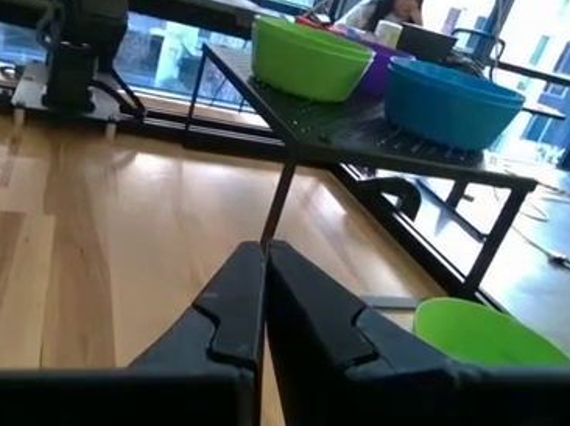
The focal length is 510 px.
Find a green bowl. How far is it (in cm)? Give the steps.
Location: (309, 64)
Edges: (253, 50), (360, 76)
Size in the image = sqrt((360 - 253)**2 + (76 - 50)**2) = 110 px
Physical size ~ 10.0 cm
Depth = focal length * physical size / size in the image = 510 * 10.0 / 110 = 46.4 cm
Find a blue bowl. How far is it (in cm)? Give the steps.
Location: (453, 109)
Edges: (388, 90), (508, 124)
Size in the image = sqrt((508 - 388)**2 + (124 - 90)**2) = 125 px
Physical size ~ 10.1 cm
Depth = focal length * physical size / size in the image = 510 * 10.1 / 125 = 41.2 cm
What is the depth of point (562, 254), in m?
3.172
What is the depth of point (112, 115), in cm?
63.3
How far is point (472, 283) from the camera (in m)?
0.458
